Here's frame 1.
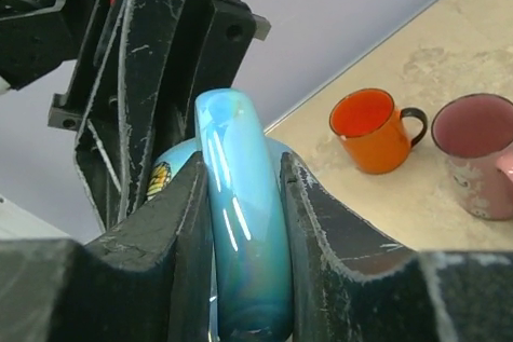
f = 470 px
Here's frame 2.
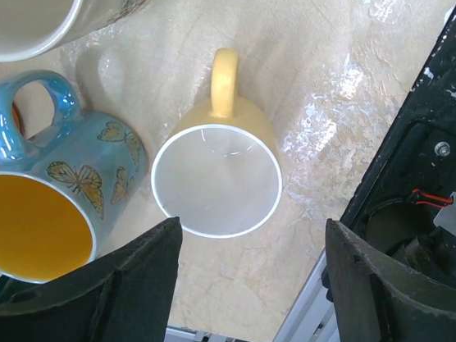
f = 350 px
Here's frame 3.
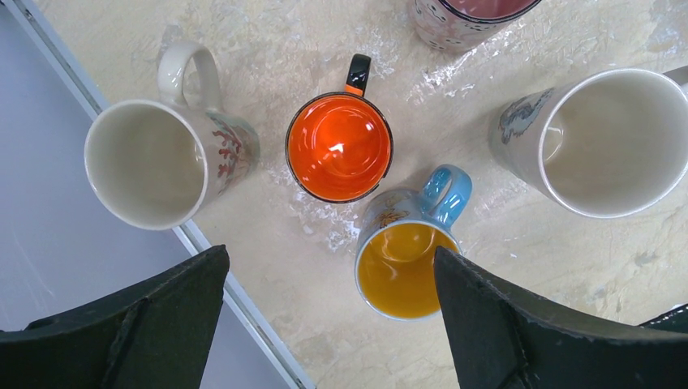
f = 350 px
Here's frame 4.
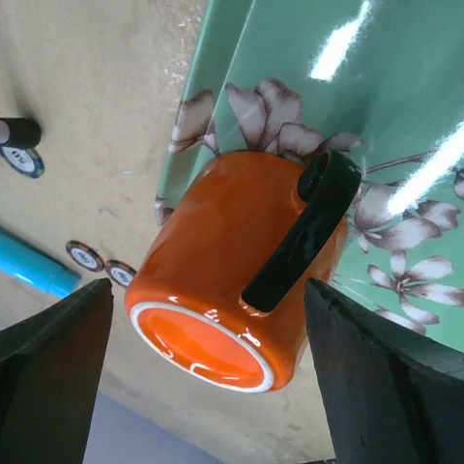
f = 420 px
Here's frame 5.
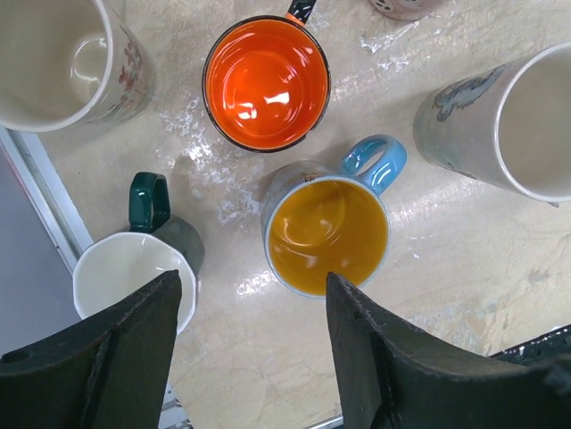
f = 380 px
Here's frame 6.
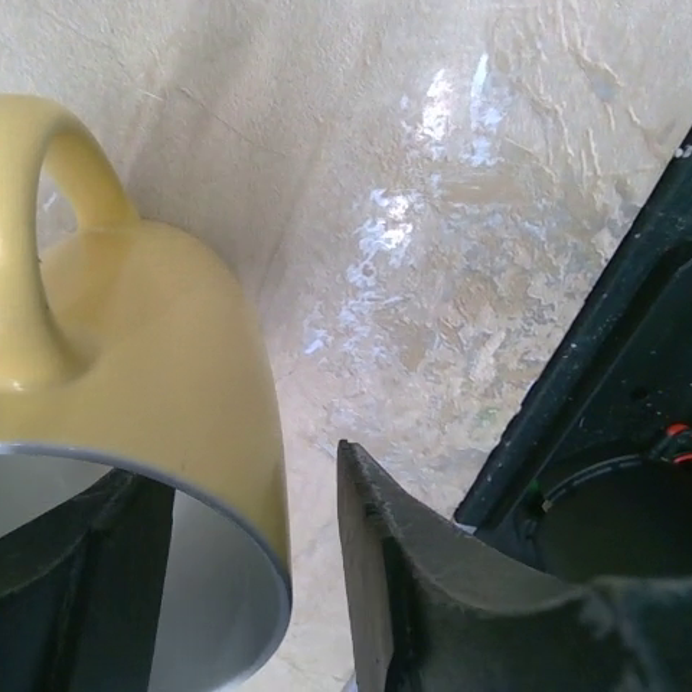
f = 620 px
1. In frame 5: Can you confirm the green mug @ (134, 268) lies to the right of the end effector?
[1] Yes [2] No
2
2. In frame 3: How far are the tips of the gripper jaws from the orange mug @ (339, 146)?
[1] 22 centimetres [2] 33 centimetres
1
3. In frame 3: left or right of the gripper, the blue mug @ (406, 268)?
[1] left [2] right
2
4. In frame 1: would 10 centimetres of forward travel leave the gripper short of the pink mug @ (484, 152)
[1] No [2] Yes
2
